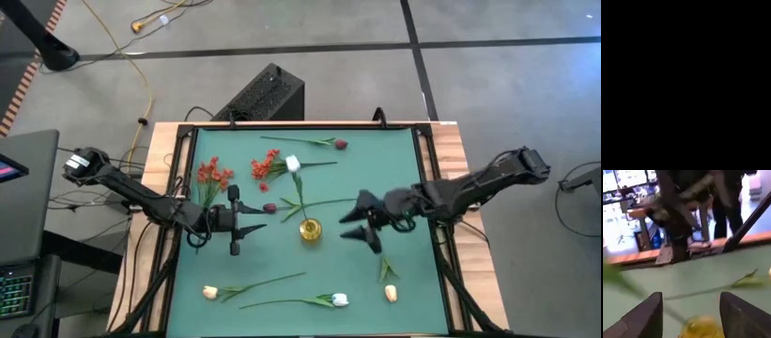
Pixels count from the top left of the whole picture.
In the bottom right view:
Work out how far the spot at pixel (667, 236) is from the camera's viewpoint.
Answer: I'd say 69.9 centimetres.
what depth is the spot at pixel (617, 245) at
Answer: Close to 354.8 centimetres.
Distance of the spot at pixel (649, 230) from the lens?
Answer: Depth: 206.3 centimetres.
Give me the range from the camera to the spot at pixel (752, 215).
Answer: Roughly 64.0 centimetres.
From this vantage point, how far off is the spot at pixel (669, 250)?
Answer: It's about 75.4 centimetres away.
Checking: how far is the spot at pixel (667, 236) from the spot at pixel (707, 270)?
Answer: It's about 18.1 centimetres.
